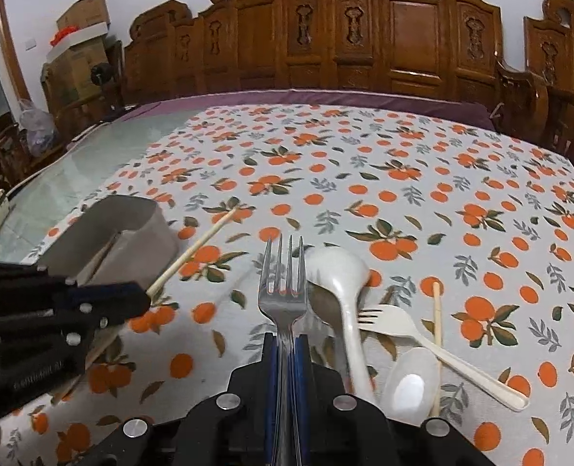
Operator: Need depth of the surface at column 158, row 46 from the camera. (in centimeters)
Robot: 143.3 centimeters.
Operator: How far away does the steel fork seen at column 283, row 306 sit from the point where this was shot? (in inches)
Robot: 5.3 inches.
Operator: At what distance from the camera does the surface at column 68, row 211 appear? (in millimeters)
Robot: 437 millimeters.
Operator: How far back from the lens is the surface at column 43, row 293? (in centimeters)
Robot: 12.7 centimeters.
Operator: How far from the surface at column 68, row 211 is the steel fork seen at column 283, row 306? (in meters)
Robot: 0.503 meters.
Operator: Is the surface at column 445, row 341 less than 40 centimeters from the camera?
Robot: Yep.
